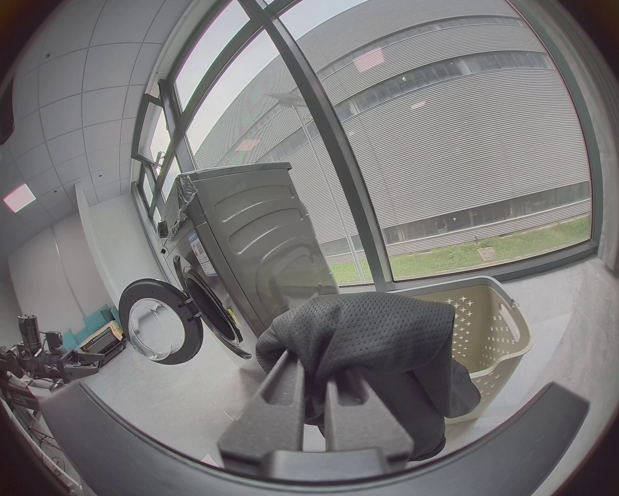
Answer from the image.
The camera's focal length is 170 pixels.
| range to the spot at (346, 116) | 74.1 centimetres |
| the spot at (306, 226) depth from viewpoint | 60.8 centimetres |
| the spot at (340, 178) depth estimate | 75.8 centimetres |
| the spot at (239, 251) distance from viewpoint | 39.0 centimetres |
| more distant: the spot at (234, 267) or the spot at (281, 145) | the spot at (281, 145) |
| camera depth of the spot at (174, 339) | 60.0 centimetres |
